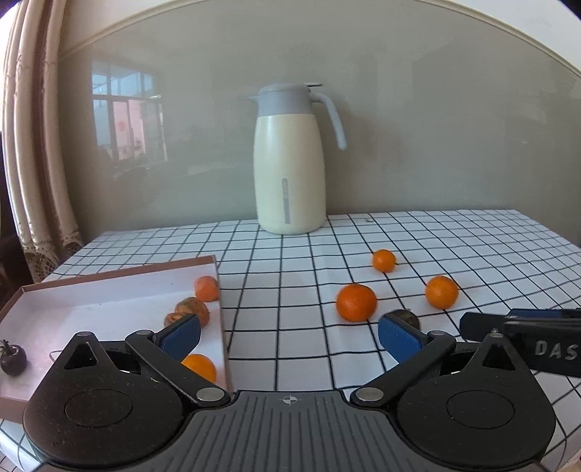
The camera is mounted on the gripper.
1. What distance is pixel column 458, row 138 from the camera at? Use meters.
approx. 0.520 m
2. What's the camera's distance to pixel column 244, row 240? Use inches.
approx. 18.9 in
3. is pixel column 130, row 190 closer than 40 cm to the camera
no
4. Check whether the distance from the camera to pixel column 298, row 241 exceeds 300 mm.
yes
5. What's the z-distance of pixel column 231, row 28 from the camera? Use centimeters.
approx. 42.7 cm
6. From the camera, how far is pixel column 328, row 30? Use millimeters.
approx. 432 mm
